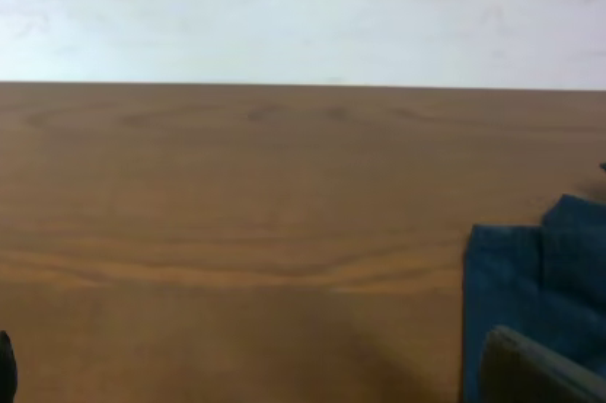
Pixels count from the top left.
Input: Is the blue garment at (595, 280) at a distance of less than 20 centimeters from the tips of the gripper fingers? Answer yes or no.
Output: no
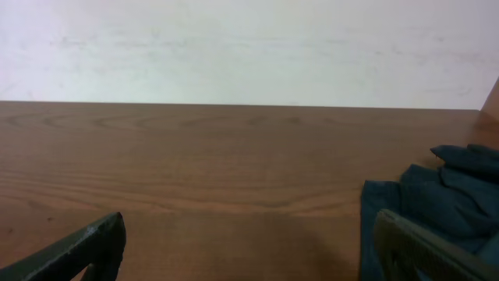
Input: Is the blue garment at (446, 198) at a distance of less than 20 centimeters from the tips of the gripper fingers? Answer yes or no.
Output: no
